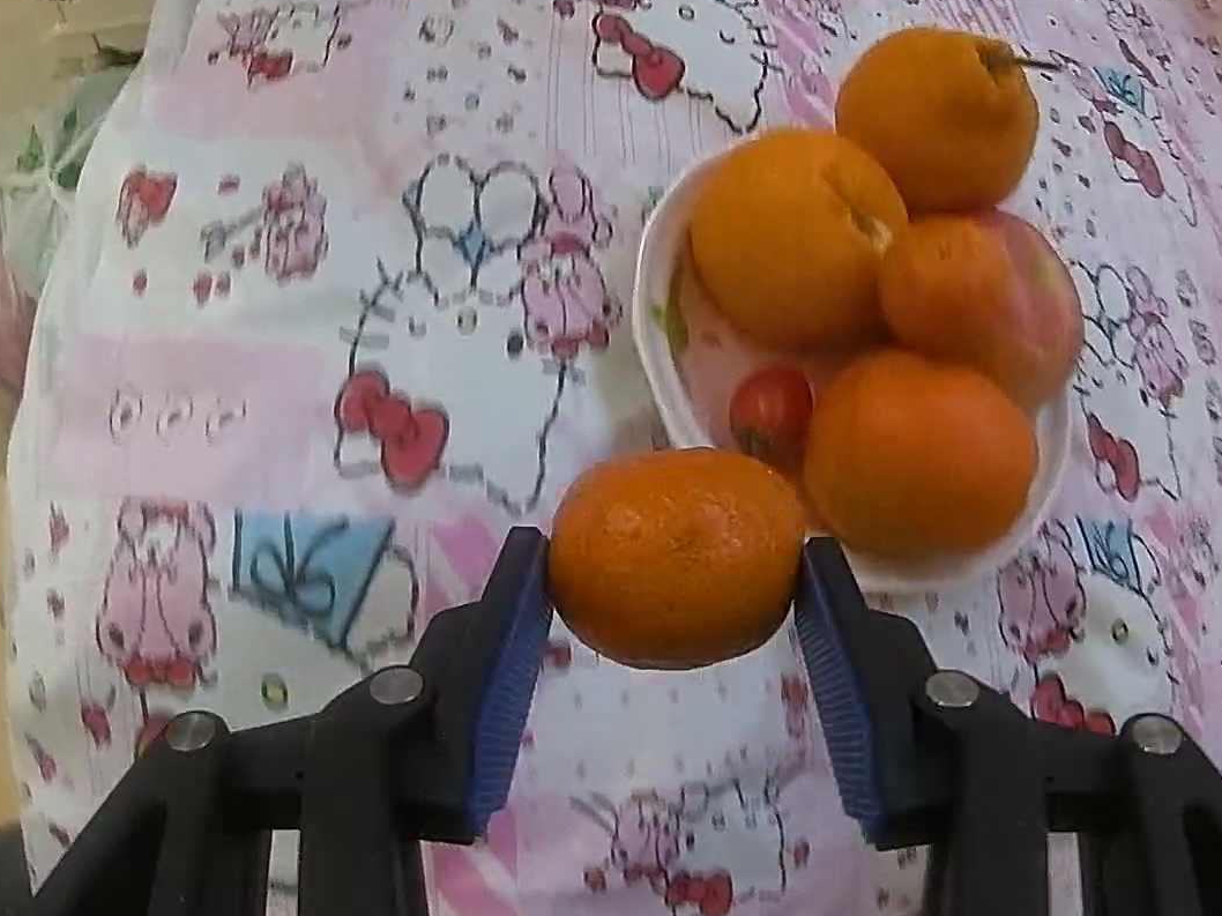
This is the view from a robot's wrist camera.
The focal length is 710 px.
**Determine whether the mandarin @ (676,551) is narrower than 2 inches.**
yes

